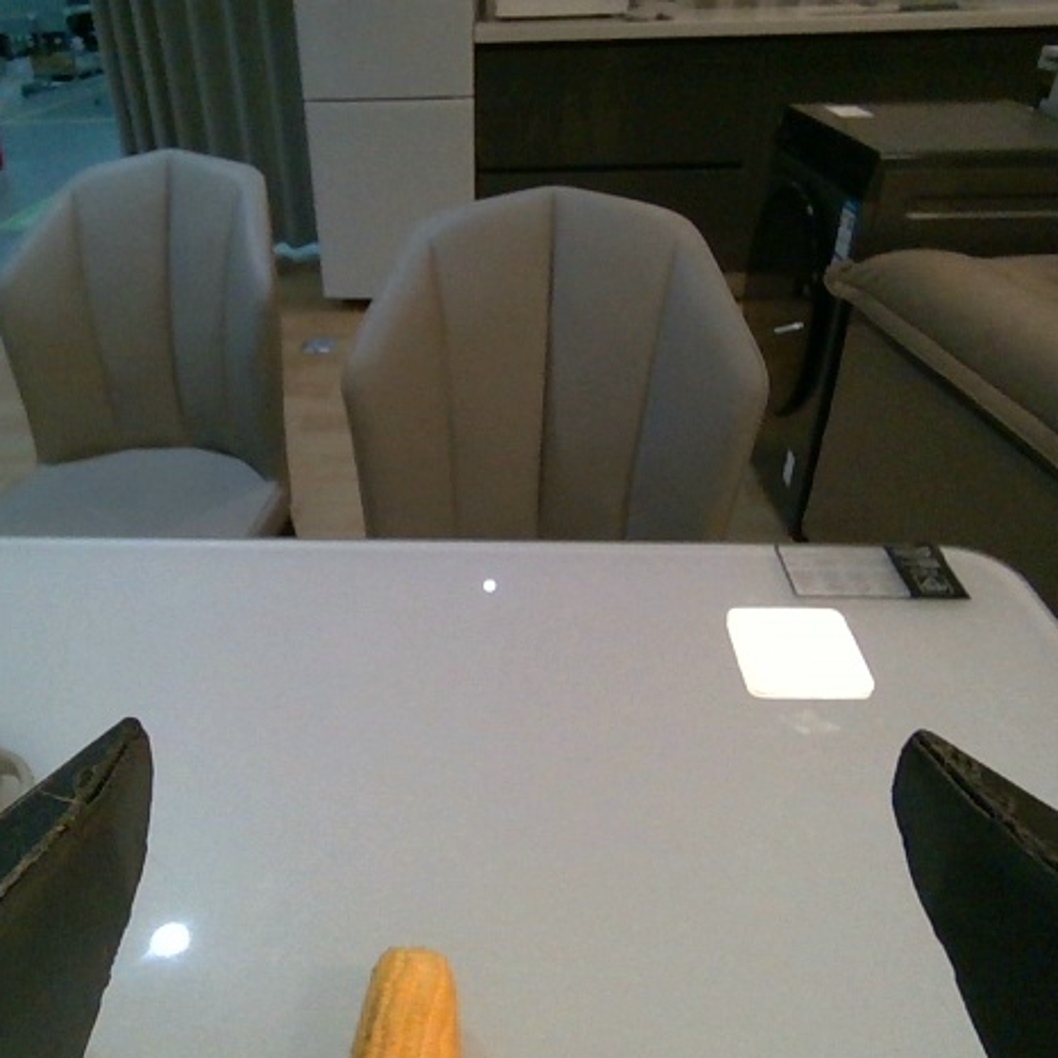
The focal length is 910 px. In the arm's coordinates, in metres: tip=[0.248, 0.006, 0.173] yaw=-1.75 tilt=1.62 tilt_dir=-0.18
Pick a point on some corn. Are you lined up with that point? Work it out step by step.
Corn: pixel (405, 1050)
Spot straight below the gripper: below the picture
Gap right in the picture: about -0.033 m
Gap up in the picture: about 0.153 m
Picture right, in the arm's axes = (cos(yaw), sin(yaw)) = (cos(-1.75), sin(-1.75)) = (-0.178, -0.984)
Picture up, in the arm's axes = (-sin(yaw), cos(yaw)) = (0.984, -0.178)
Move = gap right * picture right + gap up * picture up = -0.033 * (-0.178, -0.984) + 0.153 * (0.984, -0.178) = (0.156, 0.005) m
Target = tip + move = (0.248, 0.006) + (0.156, 0.005) = (0.404, 0.011) m
Length of the move = sqrt(0.156^2 + 0.005^2) = 0.156 m
Lined up (within 0.02 m)? 0.156 >= 0.02, so no
